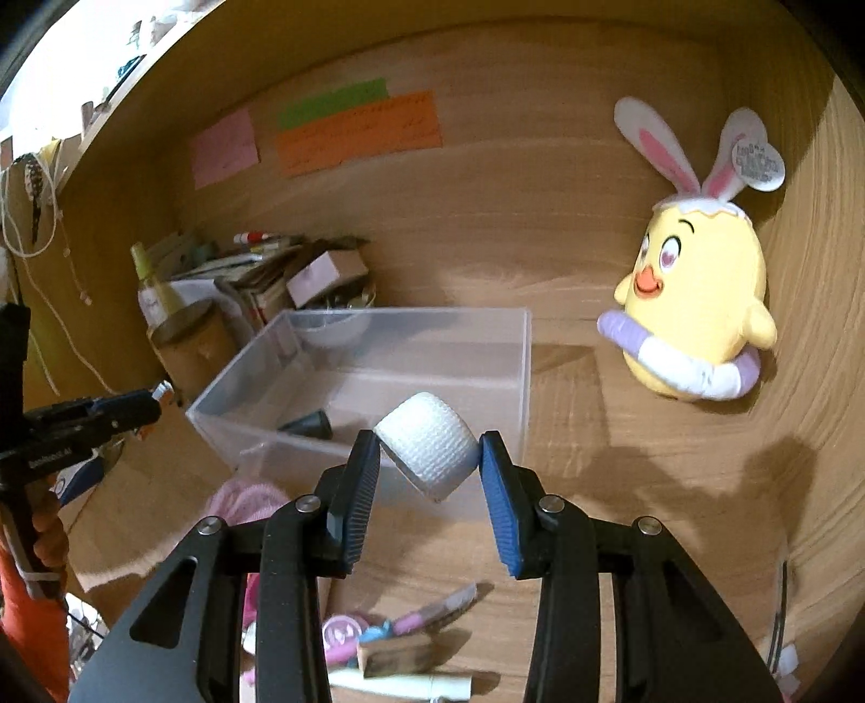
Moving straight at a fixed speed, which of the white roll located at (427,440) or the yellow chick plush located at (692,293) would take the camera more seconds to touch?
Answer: the yellow chick plush
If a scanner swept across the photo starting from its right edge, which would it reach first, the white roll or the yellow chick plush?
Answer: the yellow chick plush
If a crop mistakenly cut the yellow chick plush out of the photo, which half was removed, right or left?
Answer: right
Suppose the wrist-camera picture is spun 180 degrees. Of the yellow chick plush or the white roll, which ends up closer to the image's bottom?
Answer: the yellow chick plush
